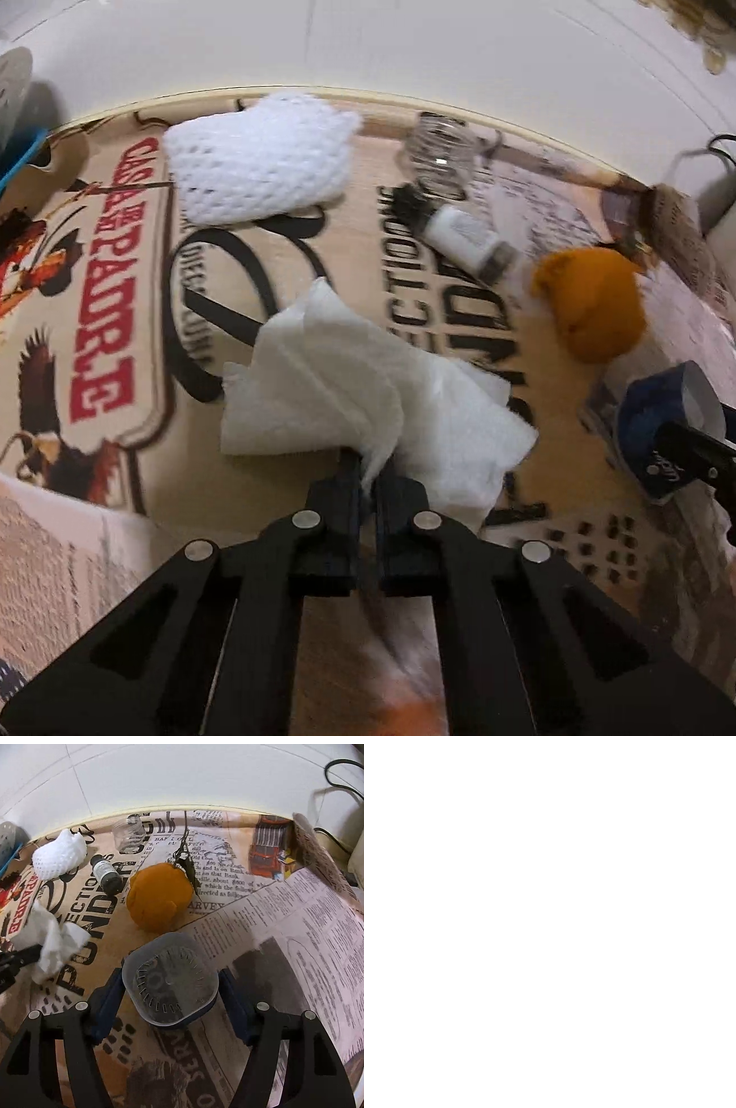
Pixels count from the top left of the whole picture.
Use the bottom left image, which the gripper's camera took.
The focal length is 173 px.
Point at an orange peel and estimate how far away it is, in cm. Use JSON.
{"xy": [158, 898], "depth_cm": 14.9}
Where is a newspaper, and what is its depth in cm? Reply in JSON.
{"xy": [302, 940], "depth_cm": 14.3}
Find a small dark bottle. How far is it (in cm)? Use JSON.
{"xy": [106, 874], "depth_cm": 18.8}
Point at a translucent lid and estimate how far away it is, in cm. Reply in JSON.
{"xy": [170, 981], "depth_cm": 13.1}
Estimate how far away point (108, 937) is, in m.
0.173
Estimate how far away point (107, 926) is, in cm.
18.1
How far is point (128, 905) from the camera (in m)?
0.161
